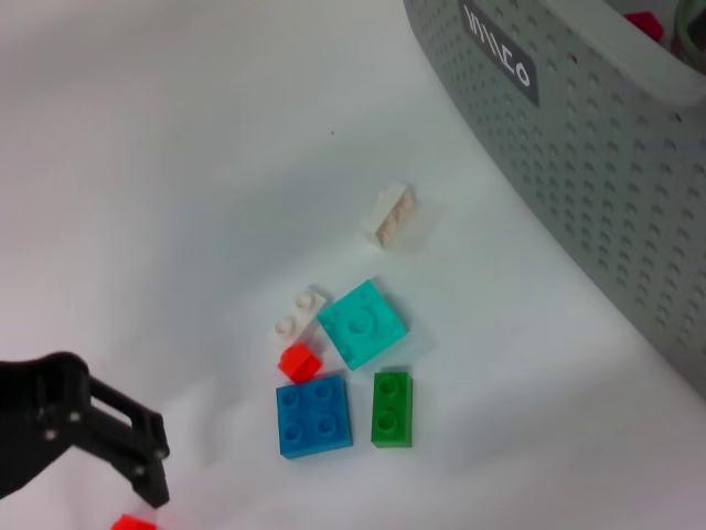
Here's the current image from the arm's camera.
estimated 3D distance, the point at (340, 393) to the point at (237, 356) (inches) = 2.6
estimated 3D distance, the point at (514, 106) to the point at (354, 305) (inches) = 4.6
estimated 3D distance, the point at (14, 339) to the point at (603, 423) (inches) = 12.4
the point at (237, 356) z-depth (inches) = 13.2
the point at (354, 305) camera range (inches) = 12.5
